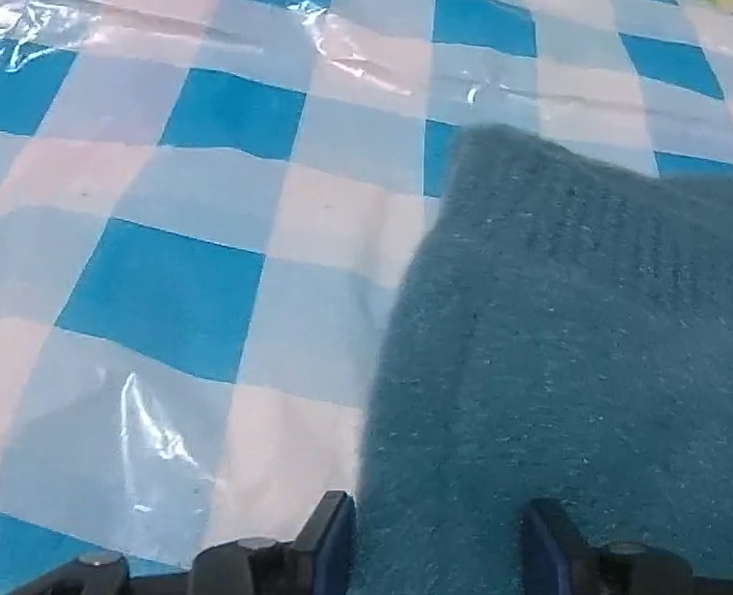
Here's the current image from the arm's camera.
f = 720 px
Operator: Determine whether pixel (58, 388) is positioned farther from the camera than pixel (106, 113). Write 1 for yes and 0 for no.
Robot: 0
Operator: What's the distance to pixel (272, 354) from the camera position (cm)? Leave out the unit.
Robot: 20.5
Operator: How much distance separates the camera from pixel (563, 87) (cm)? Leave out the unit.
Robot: 33.6
